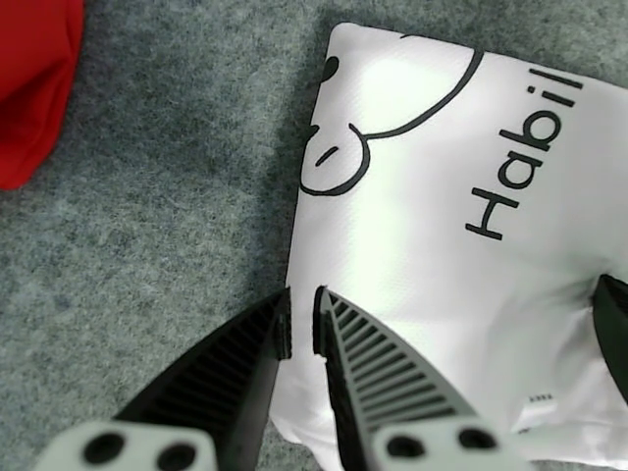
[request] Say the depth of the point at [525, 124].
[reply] Approximately 16.0 cm
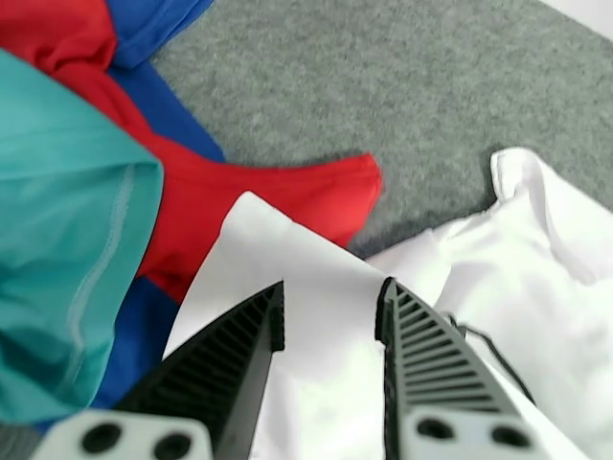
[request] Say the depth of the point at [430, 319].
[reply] Approximately 10.8 cm
